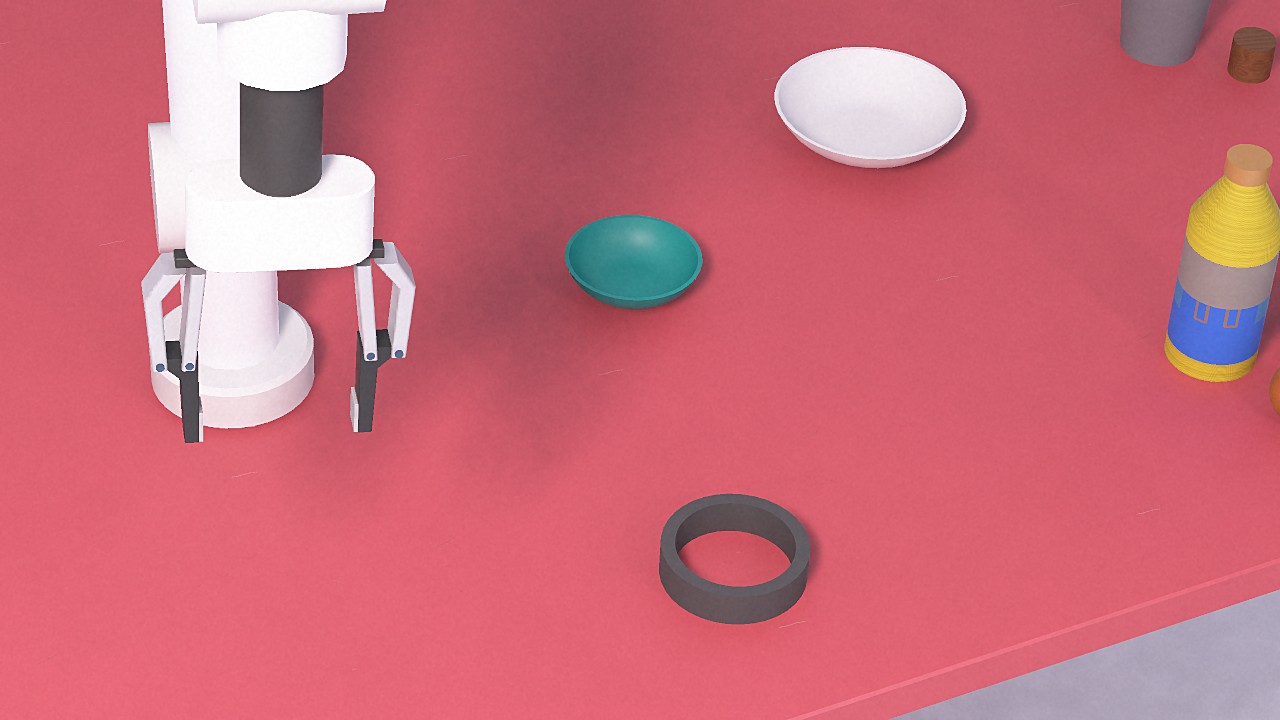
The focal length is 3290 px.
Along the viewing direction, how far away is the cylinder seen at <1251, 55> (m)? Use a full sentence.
The cylinder seen at <1251, 55> has a depth from the camera of 2.49 m.
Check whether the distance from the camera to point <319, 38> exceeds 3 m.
No
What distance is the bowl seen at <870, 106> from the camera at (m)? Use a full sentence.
From the lens, the bowl seen at <870, 106> is about 2.46 m away.
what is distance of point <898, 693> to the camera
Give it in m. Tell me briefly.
Point <898, 693> is at a depth of 2.01 m.
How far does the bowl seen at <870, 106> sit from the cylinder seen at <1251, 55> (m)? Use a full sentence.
The vector from the cylinder seen at <1251, 55> to the bowl seen at <870, 106> has a length of 0.30 m.
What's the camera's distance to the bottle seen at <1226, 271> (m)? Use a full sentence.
Relative to the camera, the bottle seen at <1226, 271> sits at a depth of 2.18 m.
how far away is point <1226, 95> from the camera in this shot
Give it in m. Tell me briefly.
Looking through the camera, point <1226, 95> is about 2.50 m away.
